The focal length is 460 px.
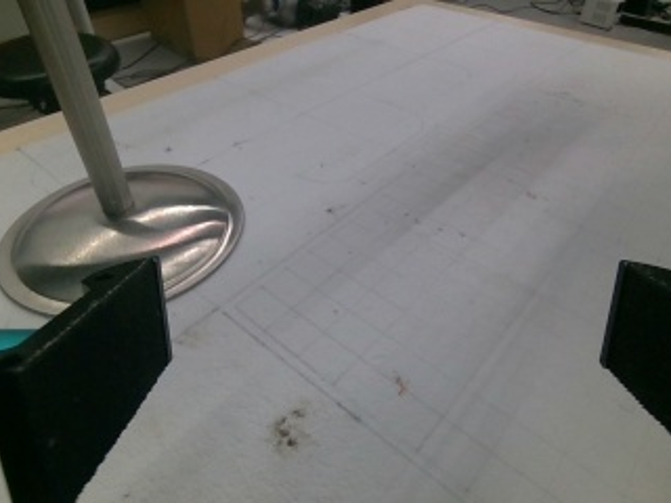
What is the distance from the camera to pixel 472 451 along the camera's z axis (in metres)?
0.190

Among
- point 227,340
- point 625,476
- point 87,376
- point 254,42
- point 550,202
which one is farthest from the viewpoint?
point 254,42

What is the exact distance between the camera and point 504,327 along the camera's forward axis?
0.239 metres

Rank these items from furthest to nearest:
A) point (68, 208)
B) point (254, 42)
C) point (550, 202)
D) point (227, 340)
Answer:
1. point (254, 42)
2. point (550, 202)
3. point (68, 208)
4. point (227, 340)

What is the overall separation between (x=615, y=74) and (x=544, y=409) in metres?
0.458

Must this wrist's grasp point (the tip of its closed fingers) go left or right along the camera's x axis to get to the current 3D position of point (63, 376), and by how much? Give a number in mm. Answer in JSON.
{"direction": "left", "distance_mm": 48}

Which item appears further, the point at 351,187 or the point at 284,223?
the point at 351,187

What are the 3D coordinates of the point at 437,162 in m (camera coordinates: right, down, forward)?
(0.081, -0.071, 0.360)

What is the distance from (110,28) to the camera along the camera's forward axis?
2.333 meters

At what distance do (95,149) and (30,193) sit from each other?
0.372 ft

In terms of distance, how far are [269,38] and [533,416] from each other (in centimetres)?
237.5

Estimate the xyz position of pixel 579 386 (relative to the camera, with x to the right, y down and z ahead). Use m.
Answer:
(0.116, 0.064, 0.213)

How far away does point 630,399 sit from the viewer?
20.8 cm

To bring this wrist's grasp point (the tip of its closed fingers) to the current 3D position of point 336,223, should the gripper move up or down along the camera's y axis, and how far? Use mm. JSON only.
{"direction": "up", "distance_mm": 26}

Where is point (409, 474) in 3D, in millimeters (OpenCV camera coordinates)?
(30, 90, 183)

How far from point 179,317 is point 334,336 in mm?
83

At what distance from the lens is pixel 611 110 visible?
43.4 centimetres

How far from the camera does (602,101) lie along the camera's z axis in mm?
447

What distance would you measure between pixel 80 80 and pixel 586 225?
31.2cm

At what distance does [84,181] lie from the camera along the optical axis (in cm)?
32.0

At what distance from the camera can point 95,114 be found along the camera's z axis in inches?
9.44

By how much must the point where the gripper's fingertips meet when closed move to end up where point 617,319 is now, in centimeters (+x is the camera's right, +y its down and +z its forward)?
(4.5, 0.6, -2.5)

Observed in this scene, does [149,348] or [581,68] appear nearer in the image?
[149,348]

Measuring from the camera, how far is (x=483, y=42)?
572 millimetres

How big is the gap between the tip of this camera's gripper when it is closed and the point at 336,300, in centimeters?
14.0

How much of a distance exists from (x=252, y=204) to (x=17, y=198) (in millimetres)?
166

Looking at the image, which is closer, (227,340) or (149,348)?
(149,348)
